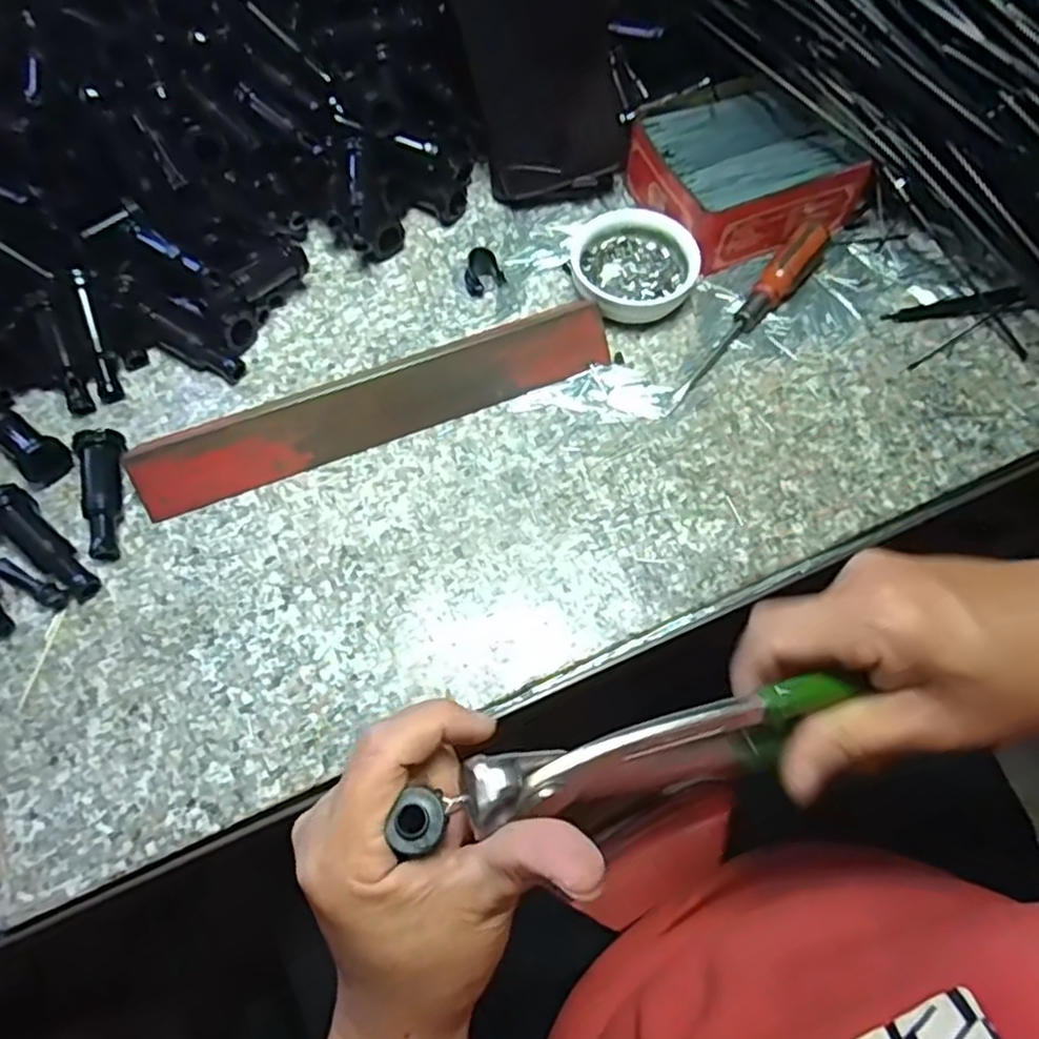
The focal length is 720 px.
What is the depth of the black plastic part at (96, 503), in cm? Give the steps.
Edges: (98, 430), (104, 562)
Real size parallel to the image plane ≈ 6.7 cm
Size in the image = √((104 - 98)² + (562 - 430)²) = 132 px
Depth = focal length × real size / size in the image = 720 × 6.7 / 132 = 36.5 cm
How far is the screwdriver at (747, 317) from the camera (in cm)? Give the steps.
Edges: (814, 221), (671, 412)
Real size parallel to the image plane ≈ 13.6 cm
Size in the image = √((814 - 671)² + (412 - 221)²) = 239 px
Depth = focal length × real size / size in the image = 720 × 13.6 / 239 = 41.0 cm
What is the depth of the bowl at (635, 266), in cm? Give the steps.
Edges: (568, 262), (702, 262)
Real size parallel to the image plane ≈ 7.9 cm
Size in the image = 702 - 568 = 134 px
Depth = focal length × real size / size in the image = 720 × 7.9 / 134 = 42.4 cm
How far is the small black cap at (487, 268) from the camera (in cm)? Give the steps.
Edges: (479, 246), (499, 286)
Real size parallel to the image plane ≈ 2.7 cm
Size in the image = √((499 - 479)² + (286 - 246)²) = 45 px
Depth = focal length × real size / size in the image = 720 × 2.7 / 45 = 43.2 cm
